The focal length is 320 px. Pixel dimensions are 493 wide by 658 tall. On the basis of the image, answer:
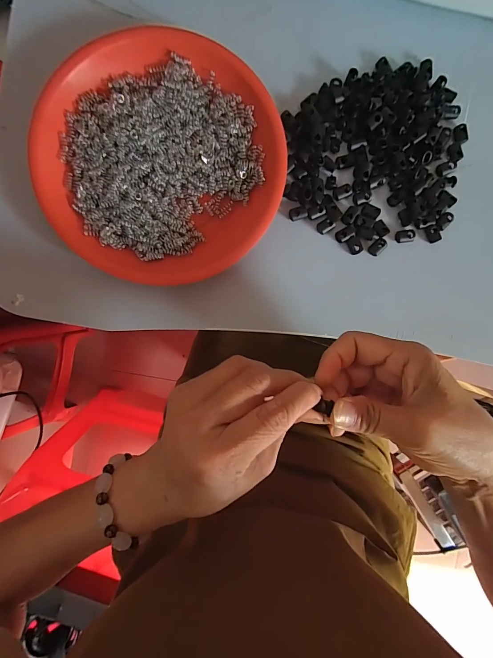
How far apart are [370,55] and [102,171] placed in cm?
25.3

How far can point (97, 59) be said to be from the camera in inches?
9.89

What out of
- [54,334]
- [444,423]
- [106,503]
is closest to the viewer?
[444,423]

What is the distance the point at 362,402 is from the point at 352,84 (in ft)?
0.884

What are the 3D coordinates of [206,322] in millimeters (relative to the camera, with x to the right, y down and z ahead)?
(-36, -6, 284)

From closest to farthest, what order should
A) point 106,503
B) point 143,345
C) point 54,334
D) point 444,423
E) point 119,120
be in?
point 444,423
point 106,503
point 119,120
point 54,334
point 143,345

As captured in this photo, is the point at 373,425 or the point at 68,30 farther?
the point at 68,30

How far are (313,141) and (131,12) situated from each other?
0.610 ft

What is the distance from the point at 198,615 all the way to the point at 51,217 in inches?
11.35

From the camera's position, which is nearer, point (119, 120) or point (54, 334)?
point (119, 120)

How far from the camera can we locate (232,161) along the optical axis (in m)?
0.271

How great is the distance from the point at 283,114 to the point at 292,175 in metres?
0.051

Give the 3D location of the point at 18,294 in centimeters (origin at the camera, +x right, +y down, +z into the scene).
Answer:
(-19.4, -2.9, 27.3)

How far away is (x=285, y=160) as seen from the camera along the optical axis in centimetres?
25.8

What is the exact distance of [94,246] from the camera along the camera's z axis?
0.836ft

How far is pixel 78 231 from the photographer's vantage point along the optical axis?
253 mm

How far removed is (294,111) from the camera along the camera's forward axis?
0.918 feet

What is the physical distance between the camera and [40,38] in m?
0.261

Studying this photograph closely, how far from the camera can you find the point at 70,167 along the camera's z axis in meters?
0.257

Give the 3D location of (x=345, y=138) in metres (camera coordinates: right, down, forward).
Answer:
(0.087, -0.169, 0.284)

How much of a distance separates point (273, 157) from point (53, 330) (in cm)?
73.4

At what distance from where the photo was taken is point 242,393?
0.585ft

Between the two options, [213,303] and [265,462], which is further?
[213,303]
